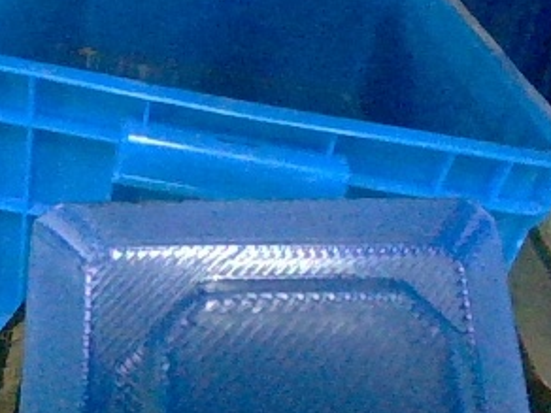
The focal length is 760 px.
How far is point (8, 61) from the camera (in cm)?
33.8
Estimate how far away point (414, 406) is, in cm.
6.3
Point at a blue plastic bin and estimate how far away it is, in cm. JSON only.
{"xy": [204, 336], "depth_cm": 6.4}
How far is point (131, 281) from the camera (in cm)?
6.5
